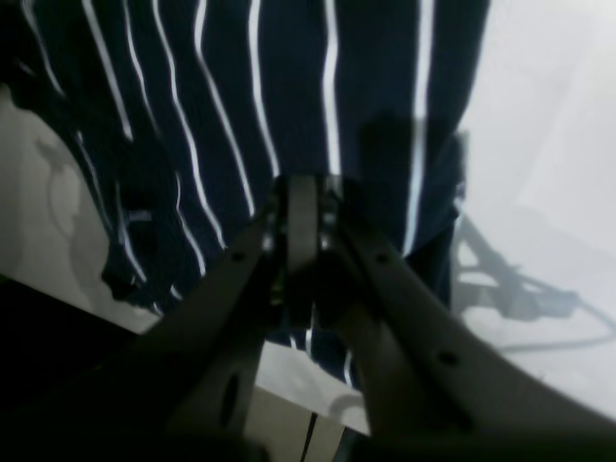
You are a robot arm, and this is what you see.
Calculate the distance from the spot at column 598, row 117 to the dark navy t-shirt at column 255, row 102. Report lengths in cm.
Around 15.7 centimetres
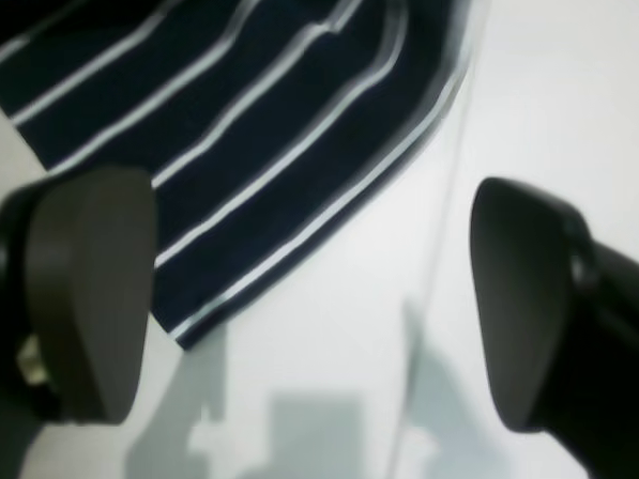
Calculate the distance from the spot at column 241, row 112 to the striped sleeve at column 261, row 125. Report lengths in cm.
Around 0.9 centimetres
